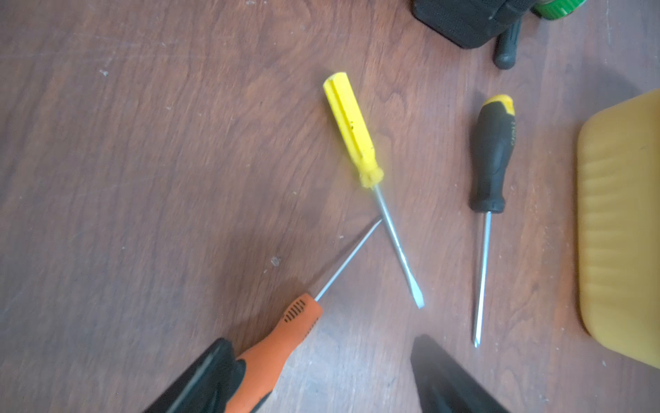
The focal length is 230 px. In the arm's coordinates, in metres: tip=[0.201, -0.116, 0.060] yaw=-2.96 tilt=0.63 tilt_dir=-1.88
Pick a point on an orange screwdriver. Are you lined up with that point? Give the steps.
Orange screwdriver: pixel (264, 357)
Going straight down, the gripper lands at: (304, 312)
Gap right in the image ≈ -0.022 m
Gap up in the image ≈ -0.019 m
Image right, in the arm's axes = (cos(yaw), sin(yaw)) = (cos(-2.96), sin(-2.96)) = (-0.984, -0.181)
Image up, in the arm's axes = (-sin(yaw), cos(yaw)) = (0.181, -0.984)
Move = gap right · image right + gap up · image up = -0.022 · (-0.984, -0.181) + (-0.019) · (0.181, -0.984) = (0.018, 0.023) m
Target = tip + move = (0.201, -0.116) + (0.018, 0.023) = (0.219, -0.093) m
Distance to move = √(0.018² + 0.023²) = 0.029 m
Lined up (within 0.02 m)? 0.029 ≥ 0.02, so no
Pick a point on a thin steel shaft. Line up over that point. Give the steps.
Thin steel shaft: pixel (413, 286)
Going straight down, the gripper lands at: (304, 312)
Gap right in the image ≈ 0.085 m
Gap up in the image ≈ 0.004 m
Image right, in the arm's axes = (cos(yaw), sin(yaw)) = (cos(-2.96), sin(-2.96)) = (-0.984, -0.181)
Image up, in the arm's axes = (-sin(yaw), cos(yaw)) = (0.181, -0.984)
Move = gap right · image right + gap up · image up = 0.085 · (-0.984, -0.181) + 0.004 · (0.181, -0.984) = (-0.083, -0.019) m
Target = tip + move = (0.201, -0.116) + (-0.083, -0.019) = (0.118, -0.135) m
Distance to move = √((-0.083)² + (-0.019)²) = 0.085 m
Lined up before moving (within 0.02 m)? 0.085 ≥ 0.02, so no
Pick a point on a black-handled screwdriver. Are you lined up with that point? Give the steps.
Black-handled screwdriver: pixel (493, 136)
Going straight down, the gripper lands at: (304, 312)
Gap right in the image ≈ 0.147 m
Gap up in the image ≈ 0.109 m
Image right, in the arm's axes = (cos(yaw), sin(yaw)) = (cos(-2.96), sin(-2.96)) = (-0.984, -0.181)
Image up, in the arm's axes = (-sin(yaw), cos(yaw)) = (0.181, -0.984)
Move = gap right · image right + gap up · image up = 0.147 · (-0.984, -0.181) + 0.109 · (0.181, -0.984) = (-0.125, -0.134) m
Target = tip + move = (0.201, -0.116) + (-0.125, -0.134) = (0.076, -0.250) m
Distance to move = √((-0.125)² + (-0.134)²) = 0.183 m
Lined up (within 0.02 m)? 0.183 ≥ 0.02, so no
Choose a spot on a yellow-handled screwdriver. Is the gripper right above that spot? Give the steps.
Yellow-handled screwdriver: pixel (338, 89)
Going straight down, the gripper lands at: (304, 312)
Gap right in the image ≈ 0.020 m
Gap up in the image ≈ 0.123 m
Image right, in the arm's axes = (cos(yaw), sin(yaw)) = (cos(-2.96), sin(-2.96)) = (-0.984, -0.181)
Image up, in the arm's axes = (-sin(yaw), cos(yaw)) = (0.181, -0.984)
Move = gap right · image right + gap up · image up = 0.020 · (-0.984, -0.181) + 0.123 · (0.181, -0.984) = (0.003, -0.125) m
Target = tip + move = (0.201, -0.116) + (0.003, -0.125) = (0.204, -0.241) m
Distance to move = √(0.003² + (-0.125)²) = 0.125 m
Lined up (within 0.02 m)? 0.125 ≥ 0.02, so no
